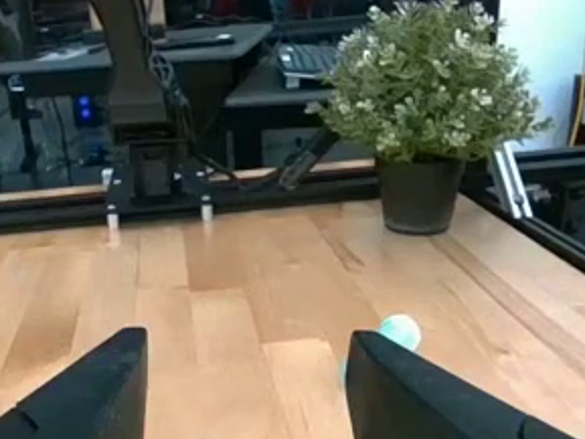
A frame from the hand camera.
Measured from the camera, the closer of the spot at [468, 67] and the spot at [181, 350] is the spot at [181, 350].
The depth of the spot at [571, 23] minus the depth of the spot at [422, 375] comes out to 3438 mm.
Taking depth into account, the spot at [124, 144] and the spot at [79, 403] are 699 mm apart.
Ranking the spot at [274, 249] and the spot at [79, 403] by depth, the farther comes out as the spot at [274, 249].
In this image, the depth of the spot at [124, 144] is roughly 742 mm.
